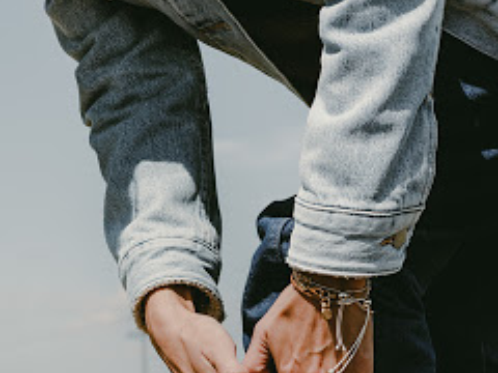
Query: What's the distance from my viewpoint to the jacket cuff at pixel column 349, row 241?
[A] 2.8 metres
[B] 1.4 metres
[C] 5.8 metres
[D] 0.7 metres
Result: B
